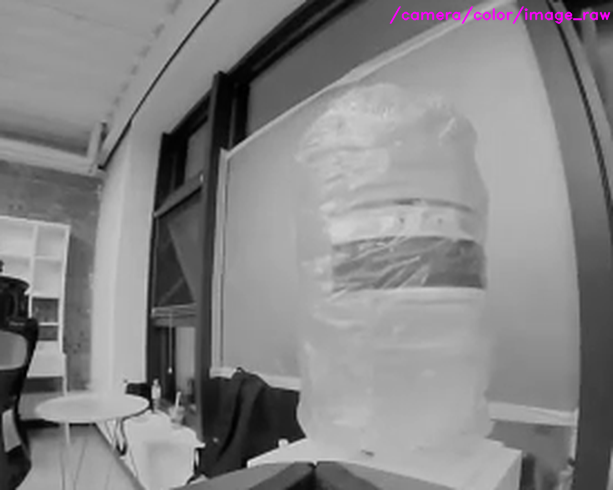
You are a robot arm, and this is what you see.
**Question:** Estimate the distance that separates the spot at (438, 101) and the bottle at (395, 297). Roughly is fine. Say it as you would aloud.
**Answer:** twenty-four centimetres

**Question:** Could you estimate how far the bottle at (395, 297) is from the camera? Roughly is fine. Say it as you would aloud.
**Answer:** thirty-four centimetres

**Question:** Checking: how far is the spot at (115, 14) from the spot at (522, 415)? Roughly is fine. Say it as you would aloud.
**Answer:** two hundred eighty centimetres

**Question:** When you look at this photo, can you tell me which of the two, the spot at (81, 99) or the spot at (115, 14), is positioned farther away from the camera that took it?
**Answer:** the spot at (81, 99)

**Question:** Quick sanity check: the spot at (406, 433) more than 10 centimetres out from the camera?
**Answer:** yes

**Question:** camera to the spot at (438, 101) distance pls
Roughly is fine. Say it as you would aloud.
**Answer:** thirty-eight centimetres

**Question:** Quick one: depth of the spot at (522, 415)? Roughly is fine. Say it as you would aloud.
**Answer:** sixty-six centimetres

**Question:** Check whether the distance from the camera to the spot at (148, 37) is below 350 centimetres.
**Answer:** yes

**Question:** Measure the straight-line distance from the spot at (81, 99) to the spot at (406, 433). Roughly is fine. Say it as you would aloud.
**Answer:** three hundred thirty-six centimetres

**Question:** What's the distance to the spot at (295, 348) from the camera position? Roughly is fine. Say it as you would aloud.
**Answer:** one hundred thirty centimetres

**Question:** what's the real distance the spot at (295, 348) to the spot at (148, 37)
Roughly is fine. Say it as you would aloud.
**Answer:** two hundred twenty-three centimetres

